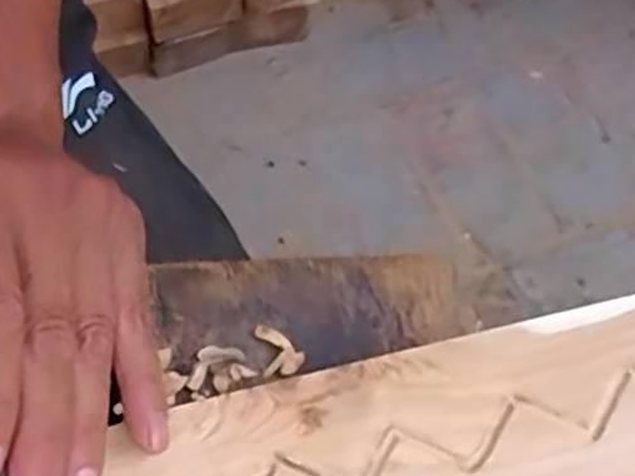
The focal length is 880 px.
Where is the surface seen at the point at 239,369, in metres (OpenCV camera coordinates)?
(-0.033, 0.055, 0.371)

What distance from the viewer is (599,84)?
1182mm

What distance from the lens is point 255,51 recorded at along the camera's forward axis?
1.13m

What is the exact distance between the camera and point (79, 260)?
0.956ft

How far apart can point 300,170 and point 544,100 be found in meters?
0.33

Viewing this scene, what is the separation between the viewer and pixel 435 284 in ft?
1.31

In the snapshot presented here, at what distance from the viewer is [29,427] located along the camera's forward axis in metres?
0.26

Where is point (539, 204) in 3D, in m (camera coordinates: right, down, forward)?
(0.256, -0.041, 1.092)

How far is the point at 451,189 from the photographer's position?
1085 millimetres

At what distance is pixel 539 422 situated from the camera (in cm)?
32.7

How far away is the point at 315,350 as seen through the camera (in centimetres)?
37.9

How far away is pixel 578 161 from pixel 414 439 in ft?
2.84

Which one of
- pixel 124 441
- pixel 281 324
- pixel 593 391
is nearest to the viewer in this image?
pixel 124 441

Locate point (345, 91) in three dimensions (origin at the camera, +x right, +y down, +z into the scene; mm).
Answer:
(32, -183, 1110)

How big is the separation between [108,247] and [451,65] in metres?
0.92

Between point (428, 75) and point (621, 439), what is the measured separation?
2.853ft

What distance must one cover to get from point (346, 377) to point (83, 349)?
0.10 meters

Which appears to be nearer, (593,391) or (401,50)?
(593,391)

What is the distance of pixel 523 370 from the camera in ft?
1.09

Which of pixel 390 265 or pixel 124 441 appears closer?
pixel 124 441

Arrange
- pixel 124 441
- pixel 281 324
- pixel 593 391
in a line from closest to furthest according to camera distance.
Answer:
pixel 124 441, pixel 593 391, pixel 281 324

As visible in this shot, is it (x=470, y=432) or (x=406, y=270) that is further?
(x=406, y=270)

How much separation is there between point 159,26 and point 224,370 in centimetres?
72.1
